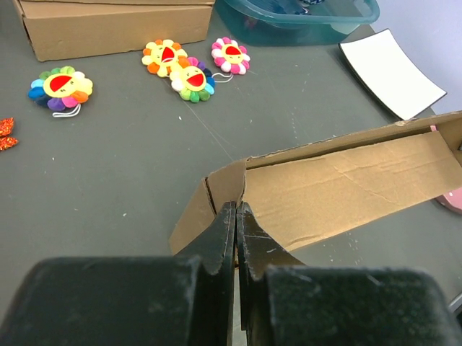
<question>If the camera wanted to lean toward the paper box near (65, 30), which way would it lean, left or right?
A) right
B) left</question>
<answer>B</answer>
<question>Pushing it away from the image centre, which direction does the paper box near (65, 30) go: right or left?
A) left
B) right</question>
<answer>A</answer>
